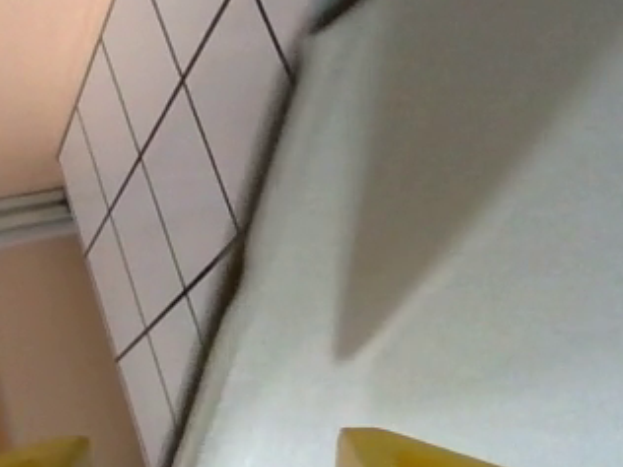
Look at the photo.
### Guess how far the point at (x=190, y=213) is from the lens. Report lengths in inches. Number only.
18.7

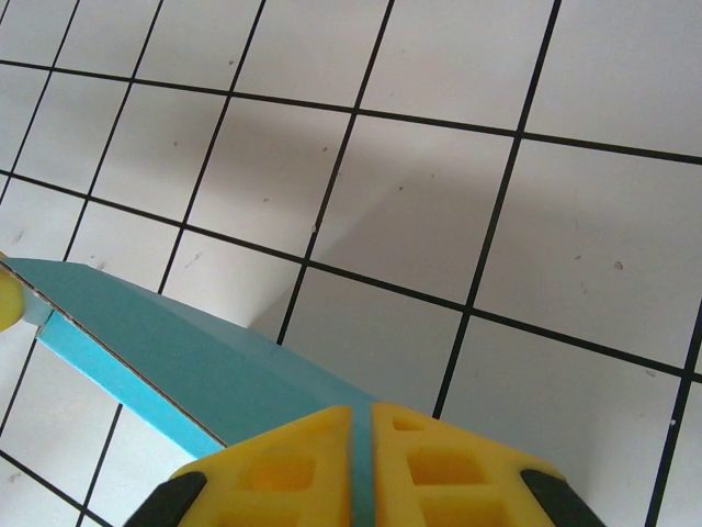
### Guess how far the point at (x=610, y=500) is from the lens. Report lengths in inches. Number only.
7.6

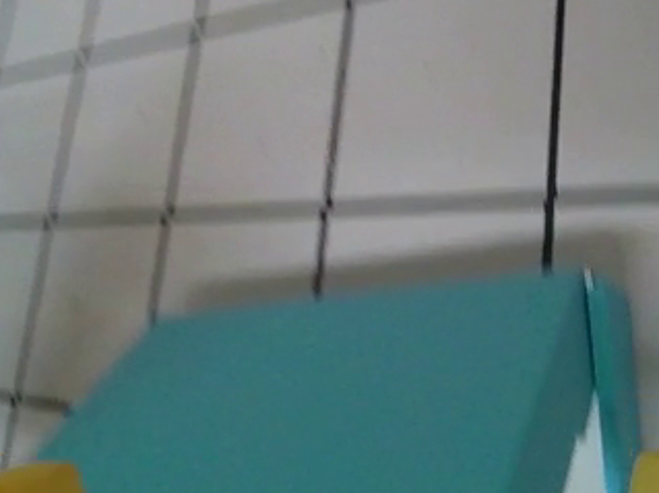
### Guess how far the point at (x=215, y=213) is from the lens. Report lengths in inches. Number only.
15.3

